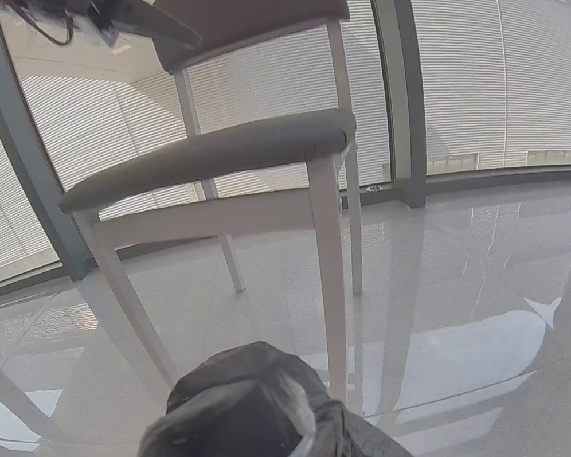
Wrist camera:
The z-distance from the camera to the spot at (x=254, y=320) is seventy-one centimetres.
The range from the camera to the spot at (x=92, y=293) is ninety-eight centimetres.
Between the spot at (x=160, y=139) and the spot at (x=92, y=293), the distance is sixty-eight centimetres.
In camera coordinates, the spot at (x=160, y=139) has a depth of one hundred fifteen centimetres.
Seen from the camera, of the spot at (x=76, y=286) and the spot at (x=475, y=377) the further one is the spot at (x=76, y=286).
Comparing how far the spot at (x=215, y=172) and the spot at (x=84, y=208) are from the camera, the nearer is the spot at (x=215, y=172).
